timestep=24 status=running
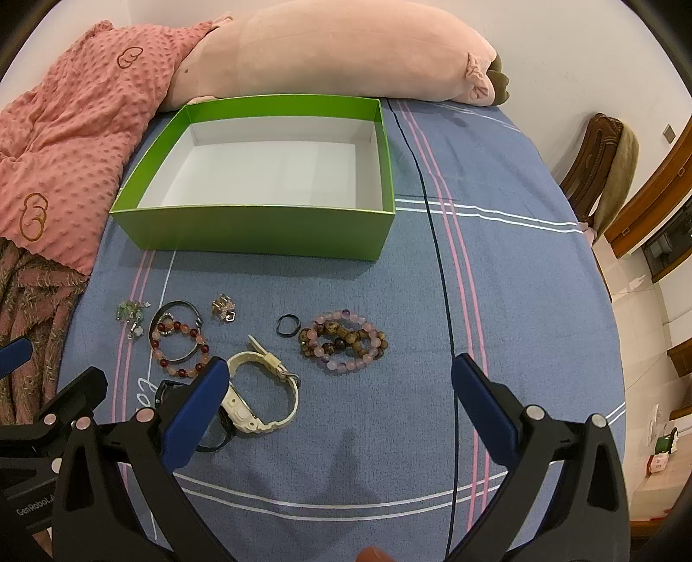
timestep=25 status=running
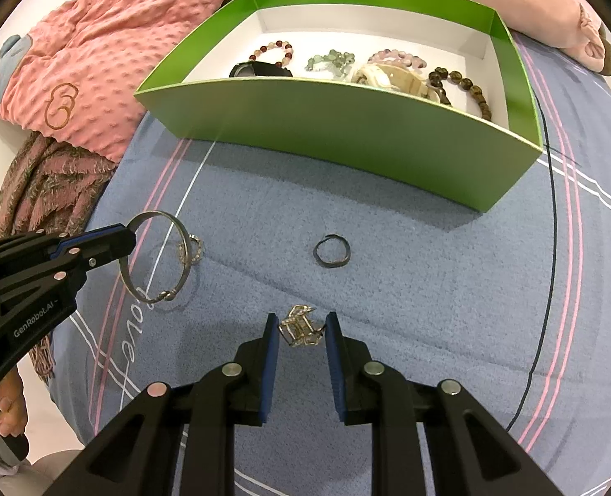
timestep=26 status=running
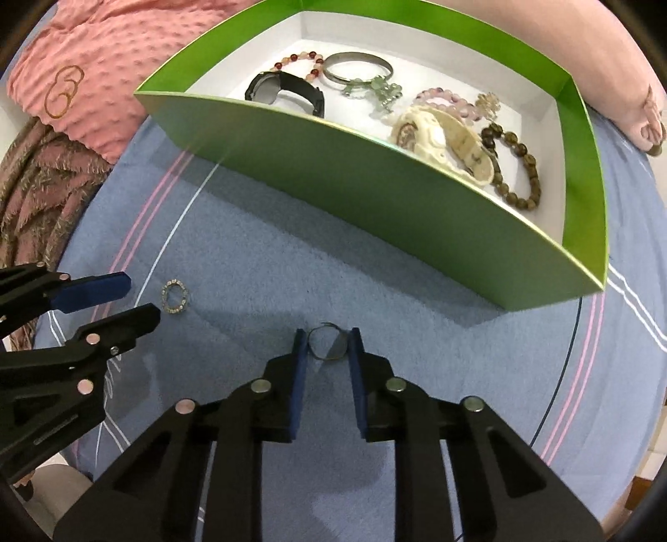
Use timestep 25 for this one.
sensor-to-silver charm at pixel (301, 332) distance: 0.114 m
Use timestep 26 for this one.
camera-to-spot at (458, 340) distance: 0.124 m
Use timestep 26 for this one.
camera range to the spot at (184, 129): 0.128 m
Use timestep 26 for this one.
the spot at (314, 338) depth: 0.131 m
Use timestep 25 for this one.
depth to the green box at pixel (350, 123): 0.120 m
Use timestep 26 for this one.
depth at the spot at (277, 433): 0.063 m
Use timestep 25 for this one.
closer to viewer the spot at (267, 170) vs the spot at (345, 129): the spot at (345, 129)
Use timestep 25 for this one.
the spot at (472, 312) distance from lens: 0.123 m
